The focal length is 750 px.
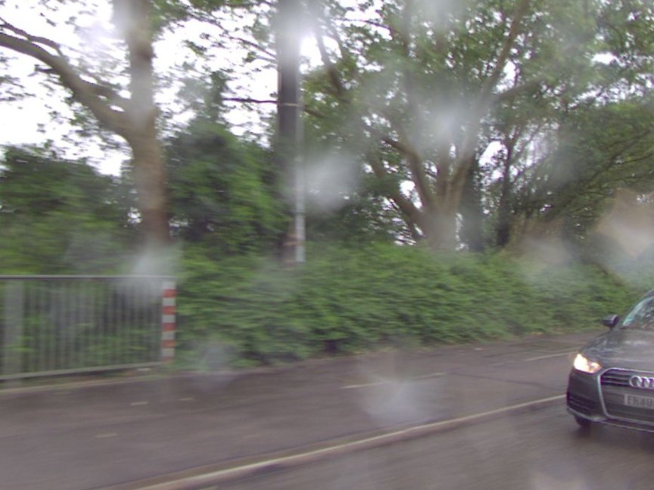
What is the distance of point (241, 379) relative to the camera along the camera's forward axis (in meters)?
9.17

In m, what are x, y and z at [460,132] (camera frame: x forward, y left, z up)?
(23.19, -3.81, 3.17)

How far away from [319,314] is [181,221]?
2.58 m

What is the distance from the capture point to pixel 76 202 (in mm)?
10628

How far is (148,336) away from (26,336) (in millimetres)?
1933

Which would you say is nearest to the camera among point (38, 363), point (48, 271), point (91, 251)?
point (38, 363)

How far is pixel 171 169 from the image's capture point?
37.3ft

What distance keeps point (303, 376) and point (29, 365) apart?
3345 millimetres

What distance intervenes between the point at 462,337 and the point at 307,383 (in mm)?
6615

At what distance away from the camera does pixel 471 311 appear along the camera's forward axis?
48.9 ft

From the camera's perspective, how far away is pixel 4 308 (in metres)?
8.04

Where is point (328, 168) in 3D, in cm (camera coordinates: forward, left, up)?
(1692, 1, 163)

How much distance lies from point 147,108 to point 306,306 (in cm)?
370

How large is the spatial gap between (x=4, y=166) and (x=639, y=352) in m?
8.51

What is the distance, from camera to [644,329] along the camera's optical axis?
7.12 m

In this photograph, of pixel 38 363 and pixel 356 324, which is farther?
pixel 356 324

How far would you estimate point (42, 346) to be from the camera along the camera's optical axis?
8.45 meters

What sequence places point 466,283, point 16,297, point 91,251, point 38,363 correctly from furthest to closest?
point 466,283
point 91,251
point 38,363
point 16,297

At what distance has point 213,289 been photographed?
10.0 m

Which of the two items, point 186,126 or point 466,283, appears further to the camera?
point 466,283

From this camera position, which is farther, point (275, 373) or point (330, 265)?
point (330, 265)

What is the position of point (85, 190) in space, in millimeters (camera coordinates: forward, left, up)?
(10683, 3550, 774)

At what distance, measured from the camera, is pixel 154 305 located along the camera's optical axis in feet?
31.5
